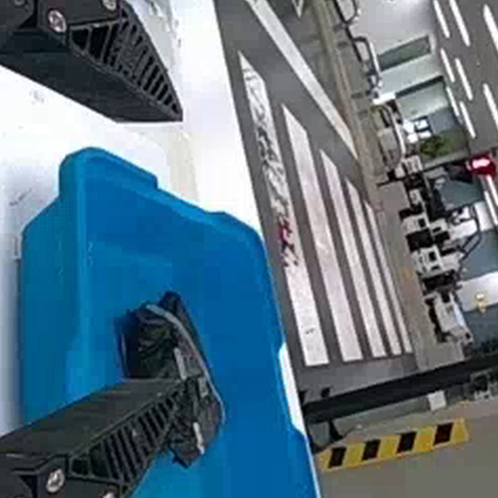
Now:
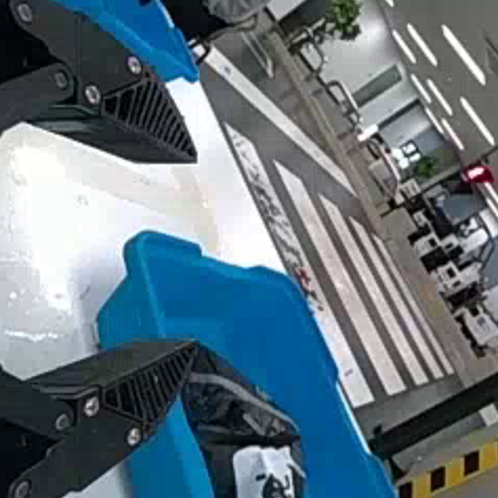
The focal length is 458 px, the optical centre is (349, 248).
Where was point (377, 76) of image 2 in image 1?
[406, 43]
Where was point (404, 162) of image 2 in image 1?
[413, 137]
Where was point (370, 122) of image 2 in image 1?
[389, 89]
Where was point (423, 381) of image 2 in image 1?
[380, 354]
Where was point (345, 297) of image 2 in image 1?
[323, 257]
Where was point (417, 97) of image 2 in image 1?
[441, 74]
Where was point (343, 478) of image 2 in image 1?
[263, 447]
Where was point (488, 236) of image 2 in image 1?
[477, 228]
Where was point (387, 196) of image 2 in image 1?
[388, 167]
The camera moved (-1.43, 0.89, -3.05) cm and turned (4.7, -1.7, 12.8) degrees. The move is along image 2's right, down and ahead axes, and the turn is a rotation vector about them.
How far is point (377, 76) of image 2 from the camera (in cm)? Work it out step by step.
In image 1: (406, 43)
Lens distortion: small
With the camera's turn undone = (406, 43) rotated by (-4.7, 1.7, -12.8) degrees = (376, 77)
Shift in x = 376 − 377 = -1 px, too small to triangulate
Depth ≈ 774.9 cm
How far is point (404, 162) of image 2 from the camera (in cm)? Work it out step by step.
In image 1: (413, 137)
Lens distortion: small
With the camera's turn undone = (413, 137) rotated by (-4.7, 1.7, -12.8) degrees = (404, 163)
Shift in y = 163 − 162 = 1 px, too small to triangulate
Depth ≈ 801.7 cm
